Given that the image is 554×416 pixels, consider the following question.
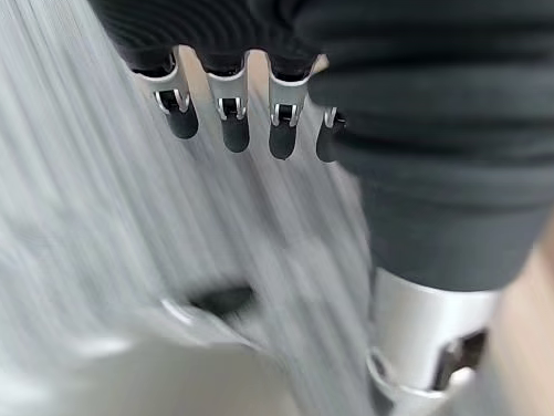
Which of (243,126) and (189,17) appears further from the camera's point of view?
(243,126)

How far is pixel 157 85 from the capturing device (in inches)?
5.44

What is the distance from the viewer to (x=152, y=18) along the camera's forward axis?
0.260 feet

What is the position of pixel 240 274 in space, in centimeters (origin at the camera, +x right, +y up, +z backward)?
(-6.3, -11.5, -58.7)

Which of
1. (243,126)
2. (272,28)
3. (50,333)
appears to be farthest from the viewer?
(50,333)

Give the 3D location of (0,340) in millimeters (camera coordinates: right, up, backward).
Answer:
(-446, -213, -528)

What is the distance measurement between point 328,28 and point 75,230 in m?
0.614

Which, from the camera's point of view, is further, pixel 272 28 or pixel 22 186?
pixel 22 186

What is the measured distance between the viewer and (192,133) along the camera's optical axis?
0.607ft

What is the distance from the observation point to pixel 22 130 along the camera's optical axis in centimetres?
56.7

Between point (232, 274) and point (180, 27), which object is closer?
point (180, 27)

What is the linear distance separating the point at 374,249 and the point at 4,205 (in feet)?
2.203

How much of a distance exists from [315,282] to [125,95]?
45.4 centimetres

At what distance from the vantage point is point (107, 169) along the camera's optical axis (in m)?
0.577

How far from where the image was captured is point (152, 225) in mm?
578

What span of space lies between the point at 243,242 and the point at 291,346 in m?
0.196

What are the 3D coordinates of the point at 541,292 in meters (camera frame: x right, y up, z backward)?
(0.432, -0.140, -0.591)

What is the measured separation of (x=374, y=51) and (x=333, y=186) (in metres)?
0.578

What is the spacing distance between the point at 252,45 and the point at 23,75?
667 mm

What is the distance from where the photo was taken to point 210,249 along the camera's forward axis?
1.922 feet

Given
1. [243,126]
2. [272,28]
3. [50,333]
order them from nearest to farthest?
[272,28] → [243,126] → [50,333]

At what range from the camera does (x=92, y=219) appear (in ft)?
1.858

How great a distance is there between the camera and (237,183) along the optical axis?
1.978 feet
